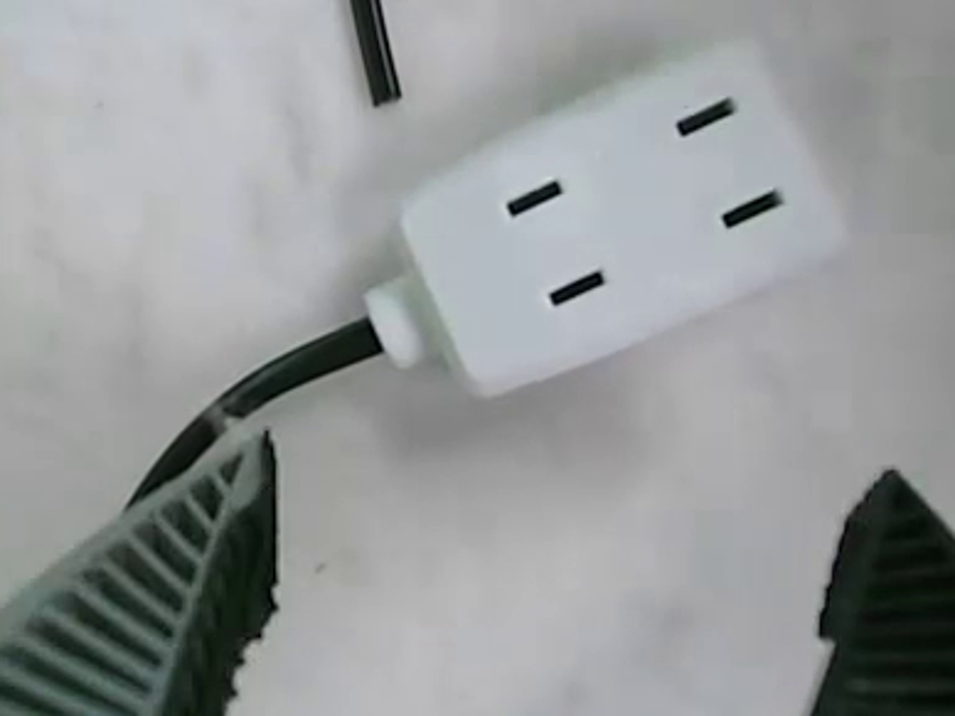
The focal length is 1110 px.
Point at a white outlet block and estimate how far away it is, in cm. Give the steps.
Pixel: (616, 215)
Edge pixels: (375, 326), (804, 134)
Size in the image = √((804 - 375)² + (326 - 134)²) = 470 px
True size ≈ 5.5 cm
Distance = focal length · true size / size in the image = 1110 · 5.5 / 470 = 13.0 cm
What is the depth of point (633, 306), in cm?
12.8
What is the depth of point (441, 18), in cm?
15.2
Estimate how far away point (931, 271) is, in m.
0.140
